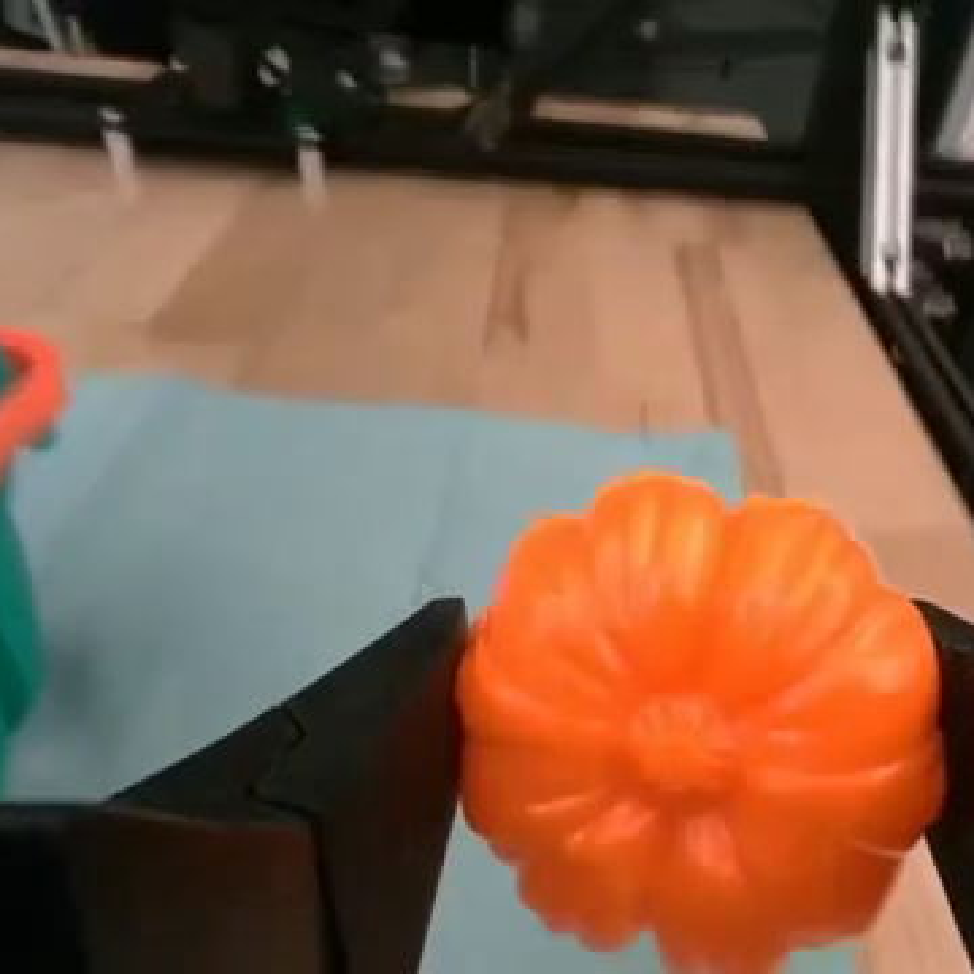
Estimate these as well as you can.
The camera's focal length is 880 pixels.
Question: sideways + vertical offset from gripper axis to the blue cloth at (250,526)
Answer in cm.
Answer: It's 12.4 cm to the left and 4.9 cm down.

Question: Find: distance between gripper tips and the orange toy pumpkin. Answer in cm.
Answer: Roughly 2.4 cm.

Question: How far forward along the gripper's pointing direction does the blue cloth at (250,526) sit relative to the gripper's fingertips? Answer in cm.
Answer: About 16.3 cm, forward only.

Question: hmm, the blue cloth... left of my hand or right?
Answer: Left!

